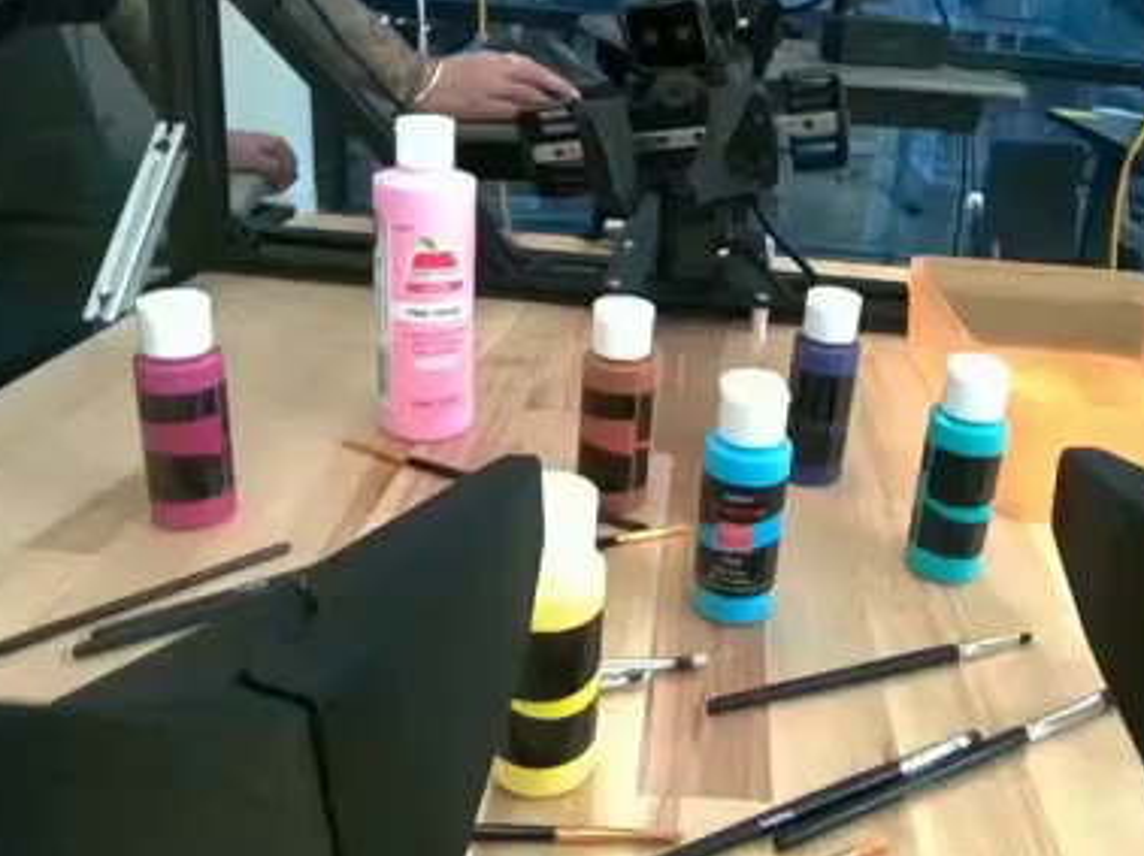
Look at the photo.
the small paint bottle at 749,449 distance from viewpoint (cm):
36.3
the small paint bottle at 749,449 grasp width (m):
0.031
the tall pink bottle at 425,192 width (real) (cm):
4.6
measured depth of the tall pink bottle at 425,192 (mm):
466
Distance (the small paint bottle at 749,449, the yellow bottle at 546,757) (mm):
125
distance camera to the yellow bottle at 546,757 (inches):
11.7
